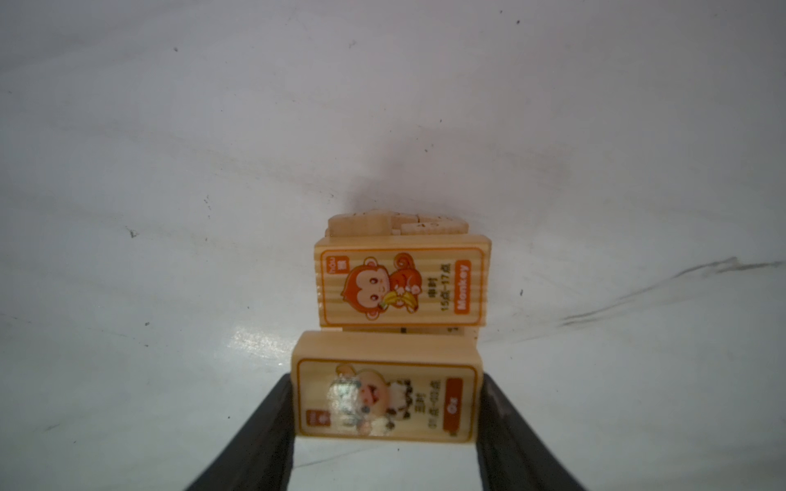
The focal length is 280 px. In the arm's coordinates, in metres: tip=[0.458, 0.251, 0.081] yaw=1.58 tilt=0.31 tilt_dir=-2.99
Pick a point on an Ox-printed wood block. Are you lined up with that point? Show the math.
Ox-printed wood block: pixel (383, 404)
Spot straight below the gripper: (380, 389)
Error right in the picture ≈ 0.001 m
Error up in the picture ≈ 0.001 m
Picture right, in the arm's axes = (cos(yaw), sin(yaw)) = (cos(1.58), sin(1.58)) = (-0.009, 1.000)
Picture up, in the arm's axes = (-sin(yaw), cos(yaw)) = (-1.000, -0.009)
Move = error right · picture right + error up · picture up = 0.001 · (-0.009, 1.000) + 0.001 · (-1.000, -0.009) = (-0.001, 0.001) m
Target = tip + move = (0.458, 0.251) + (-0.001, 0.001) = (0.457, 0.252) m
Distance to move = √((-0.001)² + 0.001²) = 0.001 m
Lined up (within 0.02 m)? 0.001 < 0.02, so yes
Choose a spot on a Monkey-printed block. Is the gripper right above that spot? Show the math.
Monkey-printed block: pixel (401, 287)
Spot straight below the gripper: (380, 389)
Error right in the picture ≈ 0.007 m
Error up in the picture ≈ 0.031 m
Picture right, in the arm's axes = (cos(yaw), sin(yaw)) = (cos(1.58), sin(1.58)) = (-0.009, 1.000)
Picture up, in the arm's axes = (-sin(yaw), cos(yaw)) = (-1.000, -0.009)
Move = error right · picture right + error up · picture up = 0.007 · (-0.009, 1.000) + 0.031 · (-1.000, -0.009) = (-0.031, 0.007) m
Target = tip + move = (0.458, 0.251) + (-0.031, 0.007) = (0.427, 0.258) m
Distance to move = √((-0.031)² + 0.007²) = 0.032 m
Lined up (within 0.02 m)? 0.032 ≥ 0.02, so no
